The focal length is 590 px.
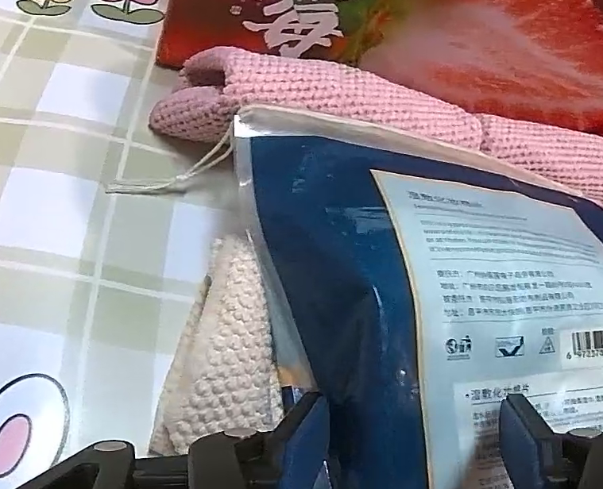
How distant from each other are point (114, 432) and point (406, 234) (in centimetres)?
10.6

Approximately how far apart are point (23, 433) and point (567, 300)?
17.2 cm

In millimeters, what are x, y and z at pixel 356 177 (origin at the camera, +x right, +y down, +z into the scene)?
(17, -21, 182)

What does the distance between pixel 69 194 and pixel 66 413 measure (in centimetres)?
8.2

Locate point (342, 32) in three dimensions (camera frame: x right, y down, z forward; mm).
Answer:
(16, -93, 249)

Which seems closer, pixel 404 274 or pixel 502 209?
pixel 404 274

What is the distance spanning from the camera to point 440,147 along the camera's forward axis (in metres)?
0.21

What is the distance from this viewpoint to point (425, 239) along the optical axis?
171 mm

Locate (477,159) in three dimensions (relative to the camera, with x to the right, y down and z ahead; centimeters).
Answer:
(6.6, -3.3, 21.6)

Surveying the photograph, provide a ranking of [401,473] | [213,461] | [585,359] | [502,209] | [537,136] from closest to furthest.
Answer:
[213,461] < [401,473] < [585,359] < [502,209] < [537,136]

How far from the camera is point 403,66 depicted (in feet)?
0.86

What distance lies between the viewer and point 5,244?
0.621 feet

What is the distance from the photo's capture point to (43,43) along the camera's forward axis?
24.6cm

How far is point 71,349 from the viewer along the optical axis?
17.8 centimetres

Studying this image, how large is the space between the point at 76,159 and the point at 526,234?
0.17m

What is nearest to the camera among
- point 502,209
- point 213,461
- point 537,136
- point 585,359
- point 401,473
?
point 213,461

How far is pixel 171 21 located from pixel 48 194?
0.09 meters

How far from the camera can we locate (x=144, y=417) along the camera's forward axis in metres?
0.17

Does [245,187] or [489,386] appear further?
[245,187]

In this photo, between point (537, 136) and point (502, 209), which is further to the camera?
point (537, 136)

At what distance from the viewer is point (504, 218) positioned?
0.19 m

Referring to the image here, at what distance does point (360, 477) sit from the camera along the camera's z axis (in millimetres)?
145

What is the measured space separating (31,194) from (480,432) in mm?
172
